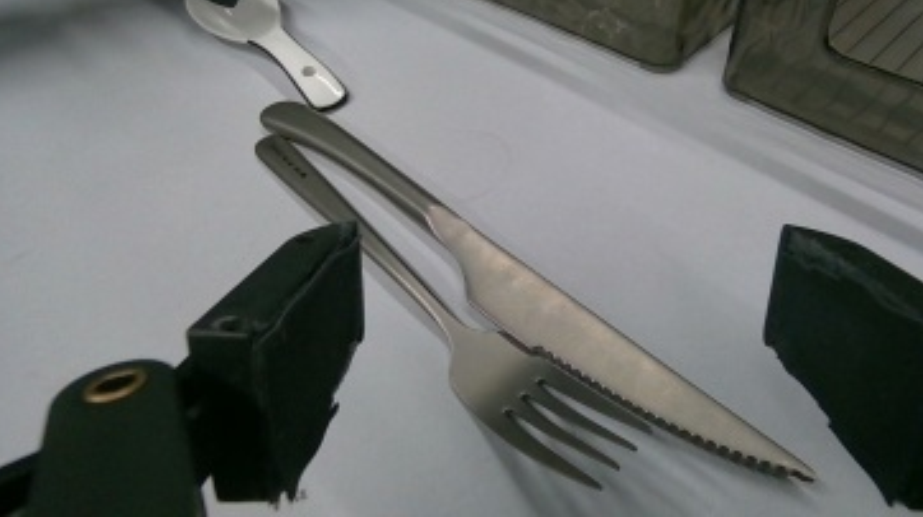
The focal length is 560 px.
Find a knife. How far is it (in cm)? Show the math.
Location: (516, 296)
Opposite edges: (511, 332), (547, 283)
Apparent span = sqrt((547 - 511)**2 + (332 - 283)**2) = 61 px
Actual span ~ 1.9 cm
Depth = focal length * actual span / apparent span = 560 * 1.9 / 61 = 17.4 cm
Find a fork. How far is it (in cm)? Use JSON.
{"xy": [503, 380], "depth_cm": 14.8}
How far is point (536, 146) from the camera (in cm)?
21.2
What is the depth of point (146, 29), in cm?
31.1
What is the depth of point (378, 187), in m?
0.20
